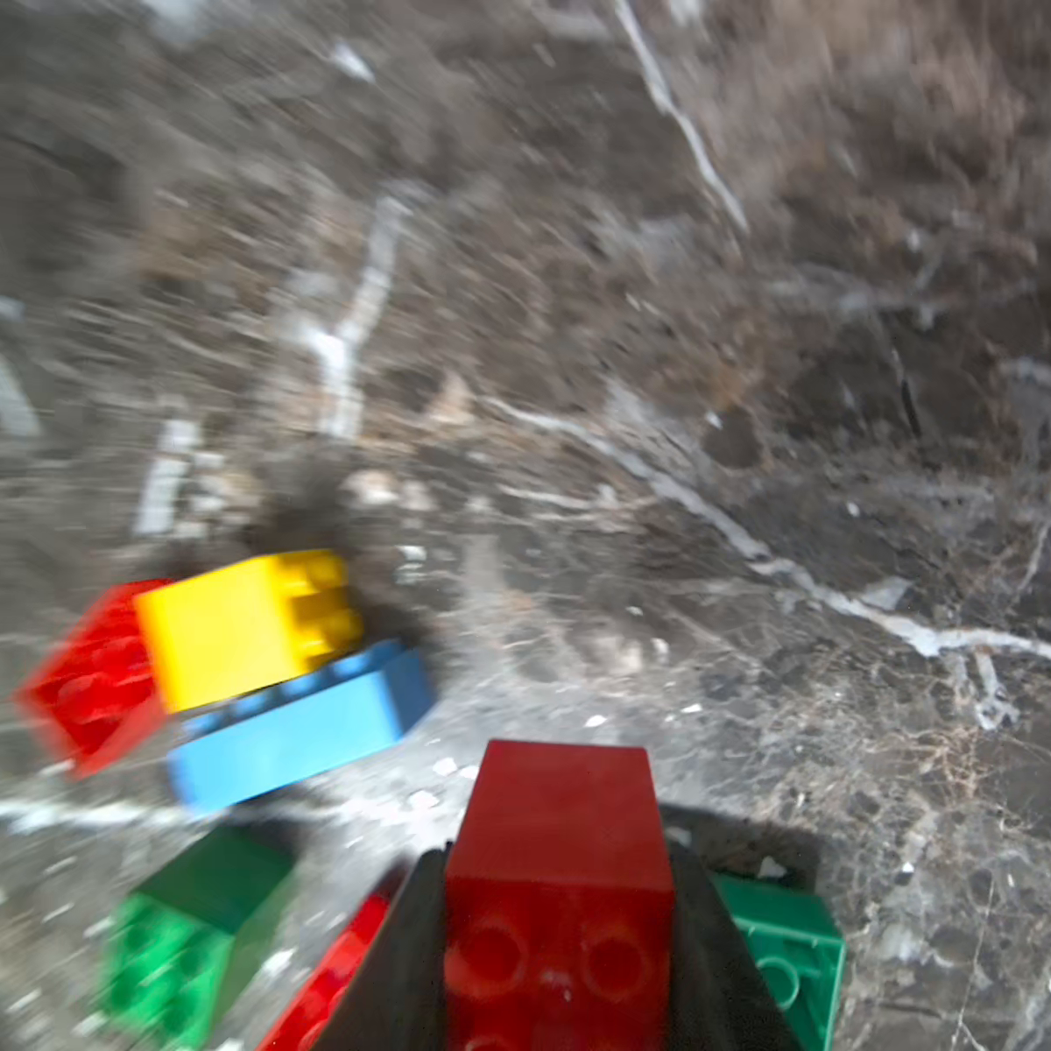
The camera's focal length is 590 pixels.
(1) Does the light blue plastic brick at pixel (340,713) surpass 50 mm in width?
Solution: nope
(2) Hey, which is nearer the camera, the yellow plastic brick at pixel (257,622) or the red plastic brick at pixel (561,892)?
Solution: the red plastic brick
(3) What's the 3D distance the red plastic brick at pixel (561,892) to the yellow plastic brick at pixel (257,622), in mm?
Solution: around 115 mm
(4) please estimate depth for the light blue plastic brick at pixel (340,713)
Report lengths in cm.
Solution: around 15.8 cm
